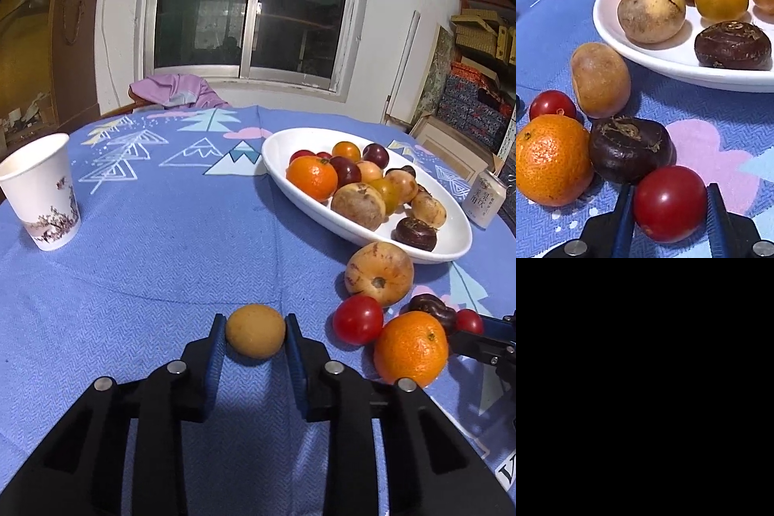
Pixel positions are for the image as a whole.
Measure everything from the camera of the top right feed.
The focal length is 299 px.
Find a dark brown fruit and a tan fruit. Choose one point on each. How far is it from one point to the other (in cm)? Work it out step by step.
Dark brown fruit: pixel (630, 148), depth: about 12.7 cm
Tan fruit: pixel (600, 79), depth: about 15.4 cm
Difference in the image plane: about 3.9 cm
Depth difference = 15.4 - 12.7 = 2.7 cm
Total distance = sqrt(difference in the image plane^2 + depth difference^2) = sqrt(3.9^2 + 2.7^2) = 4.7 cm
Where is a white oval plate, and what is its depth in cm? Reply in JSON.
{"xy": [766, 78], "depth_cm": 12.4}
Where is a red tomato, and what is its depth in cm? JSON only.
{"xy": [670, 203], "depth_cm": 10.7}
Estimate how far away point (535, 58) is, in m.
0.258
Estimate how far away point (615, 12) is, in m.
0.219
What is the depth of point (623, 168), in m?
0.126
